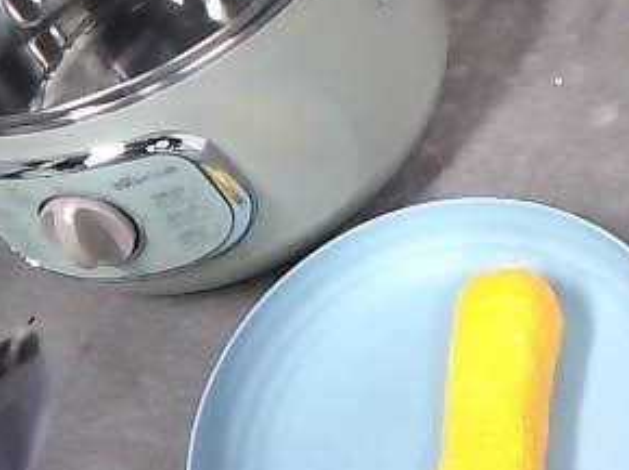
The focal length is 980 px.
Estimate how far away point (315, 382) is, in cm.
41.1
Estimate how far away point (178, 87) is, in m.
0.363
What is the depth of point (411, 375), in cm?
40.0
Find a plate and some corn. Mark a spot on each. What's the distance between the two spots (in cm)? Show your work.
Plate: at (319, 412), depth ≈ 40.2 cm
Corn: at (508, 325), depth ≈ 35.8 cm
Gap in the image plane ≈ 8.4 cm
Depth gap = 40.2 - 35.8 = 4.4 cm
Straight-line distance = sqrt(gap in the image plane^2 + depth gap^2) = sqrt(8.4^2 + 4.4^2) = 9.5 cm
